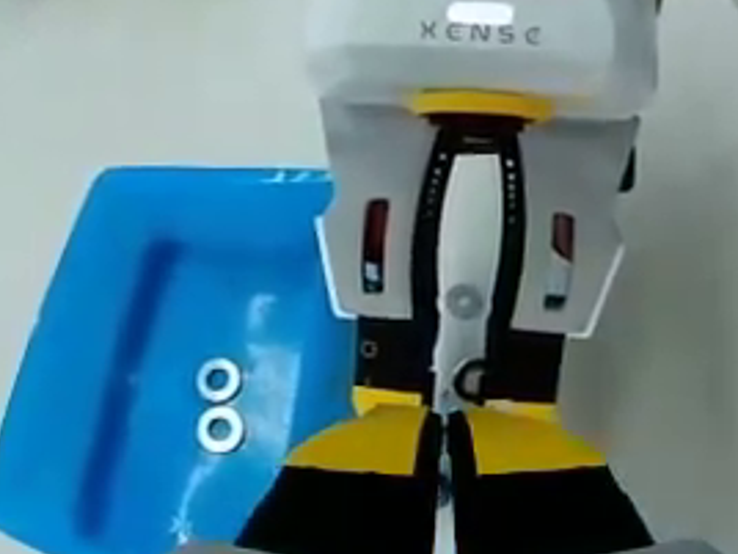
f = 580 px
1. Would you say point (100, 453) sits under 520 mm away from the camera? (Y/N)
Y.
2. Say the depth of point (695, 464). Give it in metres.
0.197 m.
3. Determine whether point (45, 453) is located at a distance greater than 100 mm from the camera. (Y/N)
Y.
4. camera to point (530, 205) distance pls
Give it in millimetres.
148 mm.
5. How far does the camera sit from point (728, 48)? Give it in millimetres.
310 mm.
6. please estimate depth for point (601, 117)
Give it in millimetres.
102 mm.
